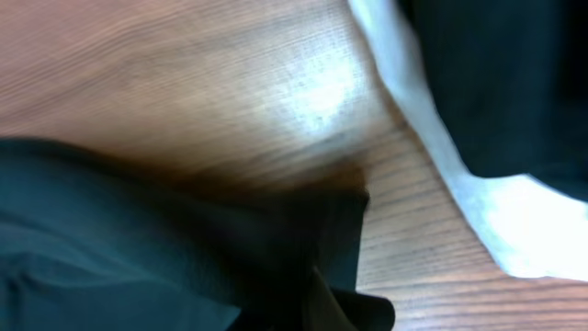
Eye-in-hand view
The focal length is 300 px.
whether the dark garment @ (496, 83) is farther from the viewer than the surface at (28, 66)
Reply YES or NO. NO
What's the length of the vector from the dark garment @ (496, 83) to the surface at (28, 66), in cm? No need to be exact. 33 centimeters
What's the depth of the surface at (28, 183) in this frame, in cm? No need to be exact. 25 centimeters
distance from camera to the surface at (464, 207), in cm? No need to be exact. 18 centimeters
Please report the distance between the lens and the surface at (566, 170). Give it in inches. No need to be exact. 4 inches
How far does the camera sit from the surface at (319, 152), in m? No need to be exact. 0.22 meters
